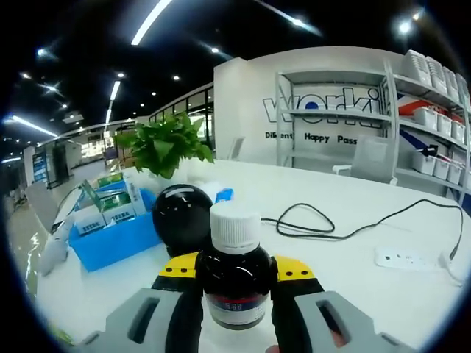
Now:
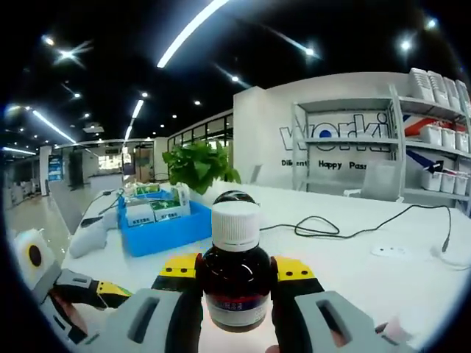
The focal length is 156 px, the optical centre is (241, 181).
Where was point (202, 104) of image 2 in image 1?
[181, 79]
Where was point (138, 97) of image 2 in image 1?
[115, 78]
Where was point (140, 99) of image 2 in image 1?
[116, 80]
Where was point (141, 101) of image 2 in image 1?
[118, 82]
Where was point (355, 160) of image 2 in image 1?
[344, 134]
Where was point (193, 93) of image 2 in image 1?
[171, 67]
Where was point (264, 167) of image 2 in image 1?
[247, 140]
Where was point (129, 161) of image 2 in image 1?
[112, 145]
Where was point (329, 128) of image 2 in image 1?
[316, 100]
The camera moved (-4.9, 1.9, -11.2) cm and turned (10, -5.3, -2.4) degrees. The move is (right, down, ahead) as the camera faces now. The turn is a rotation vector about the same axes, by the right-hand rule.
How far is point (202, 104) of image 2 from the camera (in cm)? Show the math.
Match in image 1: (181, 79)
Lens distortion: too large to triangulate
Estimated depth ≈ 412.4 cm
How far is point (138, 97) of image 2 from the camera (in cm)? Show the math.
Match in image 1: (115, 78)
Lens distortion: too large to triangulate
Estimated depth ≈ 296.8 cm
